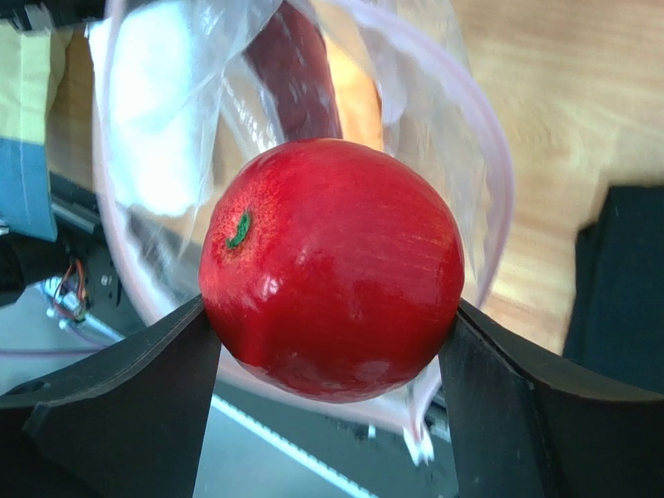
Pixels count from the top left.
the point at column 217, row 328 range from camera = 12.3 cm
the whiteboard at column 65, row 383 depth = no whiteboard in view
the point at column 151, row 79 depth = 31.5 cm
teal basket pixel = teal basket not found
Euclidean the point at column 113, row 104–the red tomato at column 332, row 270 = 29.8 cm
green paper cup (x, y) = not in this picture
